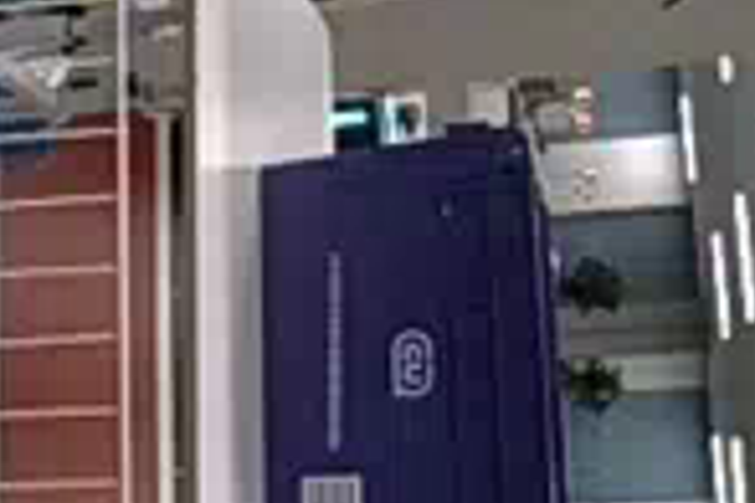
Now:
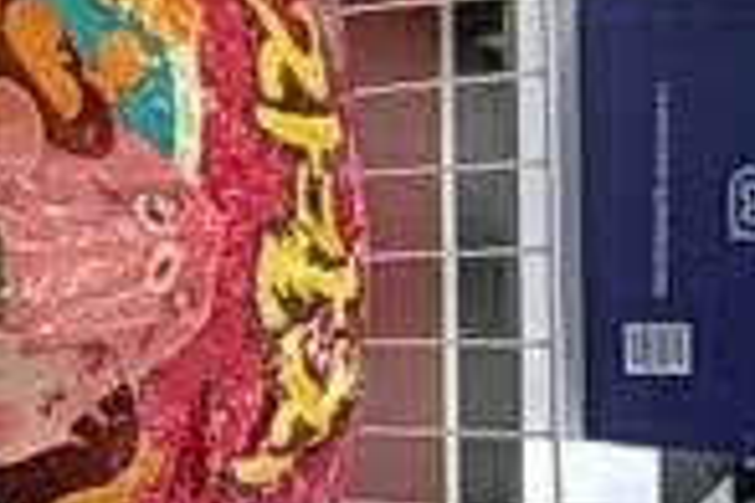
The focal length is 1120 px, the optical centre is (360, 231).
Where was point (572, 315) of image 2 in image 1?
[254, 471]
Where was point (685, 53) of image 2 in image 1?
[353, 226]
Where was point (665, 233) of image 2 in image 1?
[337, 391]
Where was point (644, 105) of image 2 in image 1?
[319, 273]
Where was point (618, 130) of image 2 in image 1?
[296, 296]
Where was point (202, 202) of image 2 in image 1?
out of view
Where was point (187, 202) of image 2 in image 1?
out of view
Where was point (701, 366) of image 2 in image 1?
out of view
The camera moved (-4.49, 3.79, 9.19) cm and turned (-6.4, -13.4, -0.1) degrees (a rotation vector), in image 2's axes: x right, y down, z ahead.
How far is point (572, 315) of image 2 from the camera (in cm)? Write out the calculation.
Match in image 1: (254, 471)
Lens distortion: small
Without the rotation = (254, 471) rotated by (6.4, 13.4, 0.1) degrees = (517, 343)
Disparity in x = 517 − 572 = -55 px
Pixels from centre = 517 − 360 = 157 px
Depth = (focal length × move right − pixels from centre × move ahead) ÷ disparity = (1120 × (-4.49) − 157 × 9.19) ÷ (-55) = (-5028.8 − 1442.83) ÷ (-55) = -6471.63 ÷ (-55) = 117.7 cm
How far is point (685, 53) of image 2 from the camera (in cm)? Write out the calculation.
Match in image 1: (353, 226)
Lens distortion: small
Without the rotation = (353, 226) rotated by (6.4, 13.4, 0.1) degrees = (621, 98)
Disparity in x = 621 − 685 = -64 px
Pixels from centre = 621 − 360 = 261 px
Depth = (focal length × move right − pixels from centre × move ahead) ÷ disparity = (1120 × (-4.49) − 261 × 9.19) ÷ (-64) = (-5028.8 − 2398.59) ÷ (-64) = -7427.39 ÷ (-64) = 116.1 cm
